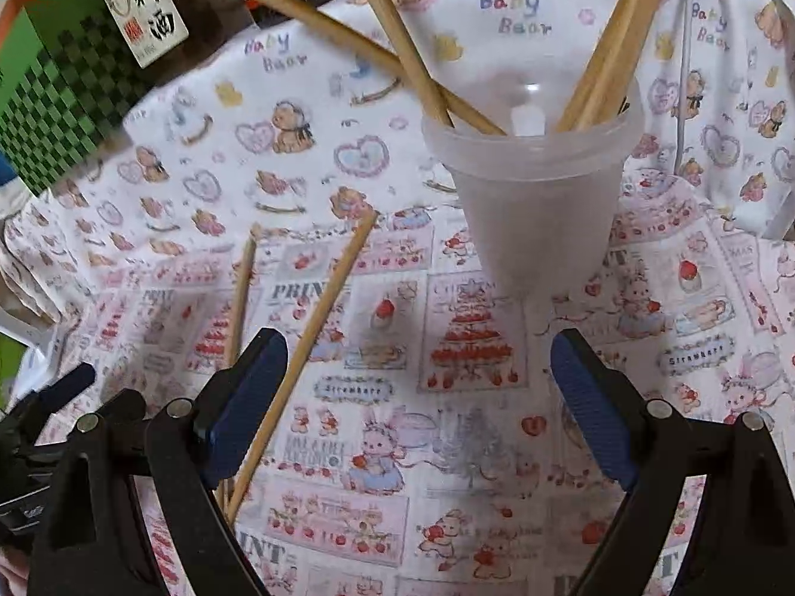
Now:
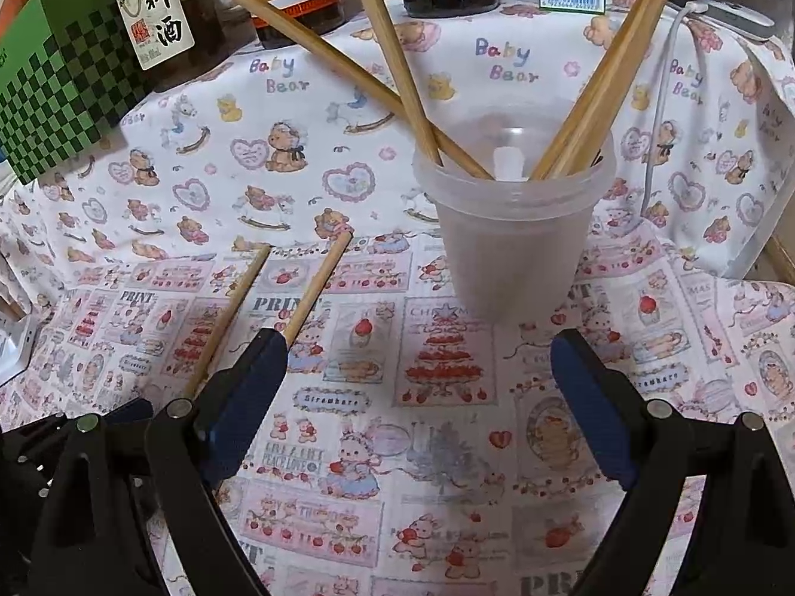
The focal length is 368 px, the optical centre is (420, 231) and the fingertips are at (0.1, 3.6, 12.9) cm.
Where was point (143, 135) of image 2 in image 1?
[147, 132]
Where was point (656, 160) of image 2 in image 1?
[686, 113]
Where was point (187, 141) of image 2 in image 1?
[191, 132]
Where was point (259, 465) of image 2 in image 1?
[281, 460]
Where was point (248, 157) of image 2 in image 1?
[254, 141]
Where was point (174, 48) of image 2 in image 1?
[168, 41]
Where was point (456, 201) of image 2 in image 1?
[471, 165]
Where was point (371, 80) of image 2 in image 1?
[372, 46]
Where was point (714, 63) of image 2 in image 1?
[736, 5]
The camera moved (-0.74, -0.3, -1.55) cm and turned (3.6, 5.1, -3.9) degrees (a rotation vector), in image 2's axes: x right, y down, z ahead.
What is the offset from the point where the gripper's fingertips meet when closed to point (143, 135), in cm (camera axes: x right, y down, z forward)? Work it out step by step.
In image 1: (147, 132)
Lens distortion: significant, but it mostly cancels in the depth
Corrected for the turn = (147, 132) rotated by (-3.6, -5.1, 3.9) degrees = (105, 130)
Shift in x = 105 - 143 = -38 px
Pixels from centre = 105 - 420 = -315 px
Depth = (focal length * move right - pixels from centre * move ahead) / shift = (368 * (-0.74) - (-315) * (-1.55)) / (-38) = (-272.32 - 488.25) / (-38) = -760.57 / (-38) = 20.0 cm
Right of the camera ≈ -19.7 cm
Down from the camera ≈ -6.8 cm
From the fingertips = (right, down, depth) - fingertips = (-19.7, -6.8, 20.0) - (0.1, 3.6, 12.9) = (-19.8, -10.4, 7.1) cm
Between the fingers? no
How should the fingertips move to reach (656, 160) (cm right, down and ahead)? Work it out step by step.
In image 1: (686, 113)
Lens distortion: too large to triangulate
Estimated depth ≈ 22.6 cm
Right of the camera ≈ 17.3 cm
Down from the camera ≈ -5.2 cm
From the fingertips = (right, down, depth) - fingertips = (17.3, -5.2, 22.6) - (0.1, 3.6, 12.9) = (17.2, -8.8, 9.7) cm
Between the fingers? no
